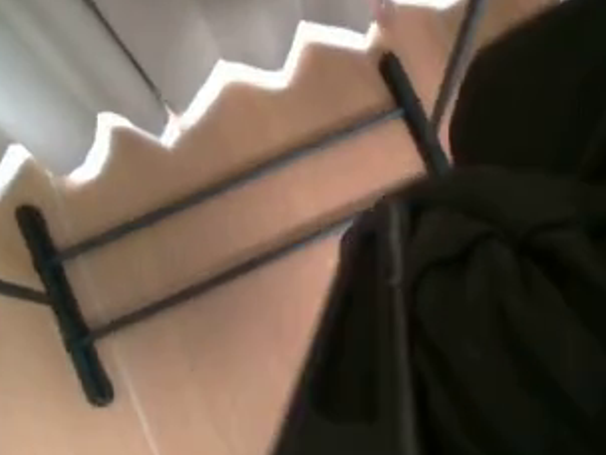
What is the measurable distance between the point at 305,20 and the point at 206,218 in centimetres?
43.2

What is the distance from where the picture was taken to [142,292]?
4.157 ft

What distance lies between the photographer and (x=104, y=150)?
1.34 metres

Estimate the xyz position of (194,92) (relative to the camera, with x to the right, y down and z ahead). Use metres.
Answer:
(-0.200, -0.255, 1.286)

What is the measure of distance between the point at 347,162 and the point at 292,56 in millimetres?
249

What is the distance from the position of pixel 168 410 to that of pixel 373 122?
66.5 centimetres

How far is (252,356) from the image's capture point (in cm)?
122.8

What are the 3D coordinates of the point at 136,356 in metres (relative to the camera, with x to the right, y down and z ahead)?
(-0.302, 0.238, 1.246)

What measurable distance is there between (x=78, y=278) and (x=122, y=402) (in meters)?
0.25

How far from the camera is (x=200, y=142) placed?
1.33 m

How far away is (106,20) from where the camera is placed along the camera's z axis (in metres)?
0.94

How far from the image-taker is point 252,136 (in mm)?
1321

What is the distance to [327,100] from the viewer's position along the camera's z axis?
4.349 feet

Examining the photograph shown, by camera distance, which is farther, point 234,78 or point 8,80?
point 234,78

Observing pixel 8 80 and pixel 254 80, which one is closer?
pixel 8 80

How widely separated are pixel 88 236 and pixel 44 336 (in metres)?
0.20

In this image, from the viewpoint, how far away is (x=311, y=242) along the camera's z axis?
125.5 centimetres

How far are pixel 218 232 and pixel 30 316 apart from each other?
377 millimetres

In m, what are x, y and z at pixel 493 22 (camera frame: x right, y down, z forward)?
(0.396, -0.423, 1.333)

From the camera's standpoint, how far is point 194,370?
123.1cm

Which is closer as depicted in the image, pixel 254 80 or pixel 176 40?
pixel 176 40
